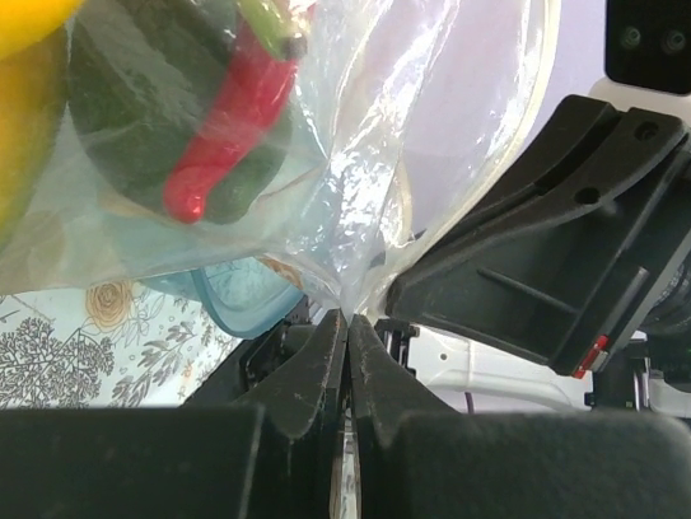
Prompt: Work out how far pixel (540, 242) is from the camera's viewpoint. In cm, please. Roughly is fine.
Response: 18 cm

Prompt: Order pixel (681, 52) and pixel (214, 349) by distance to the camera: which is closest?
Response: pixel (681, 52)

Prompt: What's the depth of pixel (191, 358) in this frame? In cm, please. Roughly is fine.
Response: 38 cm

Prompt: Checking: how far is pixel (566, 293) from my camera right now? In cm, please. Roughly is fine.
Response: 19 cm

Prompt: For this image, determine the depth of pixel (662, 74). In cm, please. Roughly is fine.
Response: 20 cm

